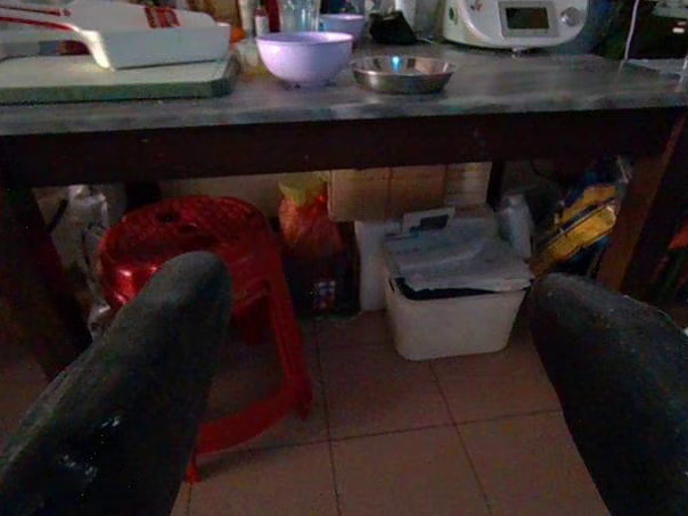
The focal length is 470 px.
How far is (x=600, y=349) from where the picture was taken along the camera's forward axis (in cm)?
7.7

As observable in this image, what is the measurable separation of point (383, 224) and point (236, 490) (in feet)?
2.222

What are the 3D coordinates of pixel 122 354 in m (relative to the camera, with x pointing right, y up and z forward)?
(-0.031, -0.014, 0.067)

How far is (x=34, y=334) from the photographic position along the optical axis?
2.466 ft

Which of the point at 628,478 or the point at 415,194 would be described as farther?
the point at 415,194

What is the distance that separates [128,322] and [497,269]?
3.564ft

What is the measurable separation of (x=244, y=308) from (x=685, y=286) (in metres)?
1.190

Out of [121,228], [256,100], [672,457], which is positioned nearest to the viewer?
[672,457]

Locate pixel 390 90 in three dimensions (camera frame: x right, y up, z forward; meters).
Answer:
(0.062, 0.223, 0.612)

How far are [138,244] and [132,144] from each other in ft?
0.951

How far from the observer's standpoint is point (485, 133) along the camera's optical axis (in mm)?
637

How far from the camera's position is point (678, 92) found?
24.73 inches

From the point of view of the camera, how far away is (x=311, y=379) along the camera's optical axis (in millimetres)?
1134

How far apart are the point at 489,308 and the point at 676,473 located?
108.7 cm

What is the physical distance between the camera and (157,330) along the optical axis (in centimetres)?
7.2

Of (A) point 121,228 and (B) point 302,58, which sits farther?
(A) point 121,228

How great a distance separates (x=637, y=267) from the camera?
822mm

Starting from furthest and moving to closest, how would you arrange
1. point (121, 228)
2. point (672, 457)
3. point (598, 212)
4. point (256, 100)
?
point (598, 212)
point (121, 228)
point (256, 100)
point (672, 457)

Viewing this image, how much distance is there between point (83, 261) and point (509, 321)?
3.482ft

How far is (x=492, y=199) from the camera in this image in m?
1.287

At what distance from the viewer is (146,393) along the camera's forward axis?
65mm

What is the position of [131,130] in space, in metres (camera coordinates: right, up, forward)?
(-0.255, 0.154, 0.560)

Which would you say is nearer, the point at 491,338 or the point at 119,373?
the point at 119,373
